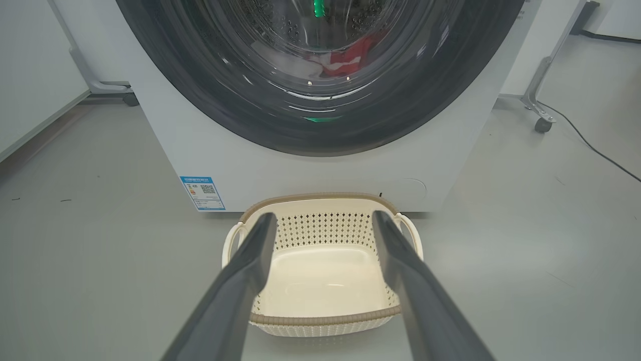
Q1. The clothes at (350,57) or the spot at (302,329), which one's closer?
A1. The spot at (302,329).

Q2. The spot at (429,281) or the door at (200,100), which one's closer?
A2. The spot at (429,281).

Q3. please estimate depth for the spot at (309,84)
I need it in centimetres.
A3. The depth is 36.6cm.

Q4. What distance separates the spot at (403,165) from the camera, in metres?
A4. Approximately 0.469m.

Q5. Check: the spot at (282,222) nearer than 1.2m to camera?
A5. yep

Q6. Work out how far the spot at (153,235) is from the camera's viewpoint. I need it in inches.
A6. Around 21.7in.

